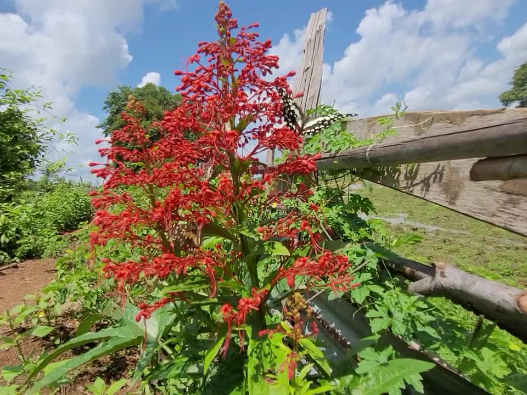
est. distance the small green plant at (17,337) to the green leaf at (96,337): 31.7 centimetres
est. distance the wooden plank at (309,67) to pixel (136,162): 54.0 centimetres
est. distance pixel (505,204) to the red flower cluster at (320,272): 21.1 centimetres
est. distance pixel (471,292) to pixel (521,189): 12.8 centimetres
the wooden plank at (309,67) depth (from camera): 82.7 centimetres
far object the green leaf at (96,337) vs the small green plant at (17,337): The small green plant
